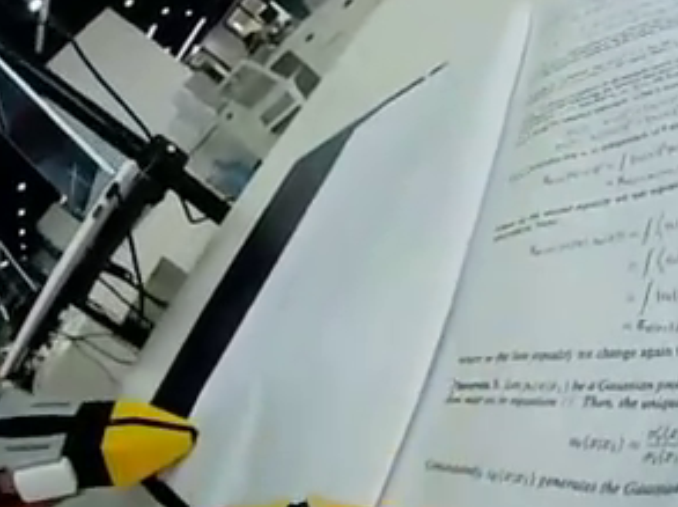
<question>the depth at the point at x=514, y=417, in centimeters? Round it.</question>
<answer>10</answer>
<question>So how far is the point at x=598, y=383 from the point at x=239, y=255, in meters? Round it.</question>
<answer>0.36</answer>
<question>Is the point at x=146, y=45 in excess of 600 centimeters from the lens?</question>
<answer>Nope.</answer>
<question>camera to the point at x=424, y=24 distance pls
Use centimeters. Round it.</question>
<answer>47</answer>
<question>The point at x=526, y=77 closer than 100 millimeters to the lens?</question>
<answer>Nope.</answer>
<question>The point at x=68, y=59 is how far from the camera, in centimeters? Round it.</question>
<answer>397</answer>
